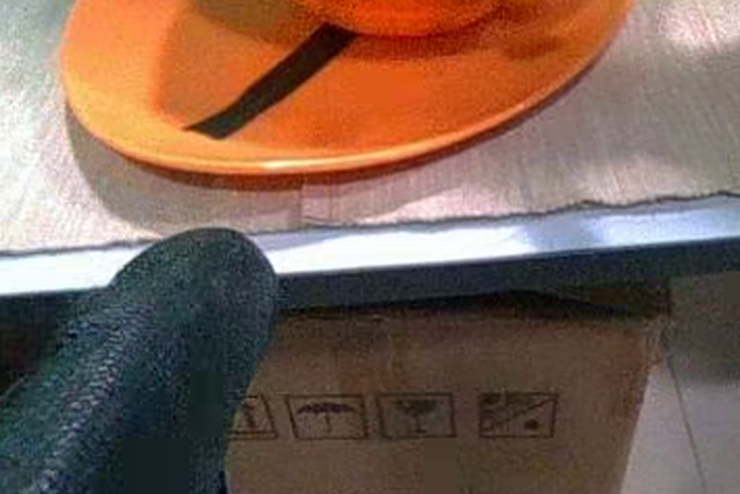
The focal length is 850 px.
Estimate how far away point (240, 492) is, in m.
0.594
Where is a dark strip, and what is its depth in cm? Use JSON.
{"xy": [328, 38], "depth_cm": 31.7}
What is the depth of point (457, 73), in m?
0.300
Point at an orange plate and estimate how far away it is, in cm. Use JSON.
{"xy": [171, 32], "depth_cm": 32.1}
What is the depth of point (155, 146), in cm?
26.3
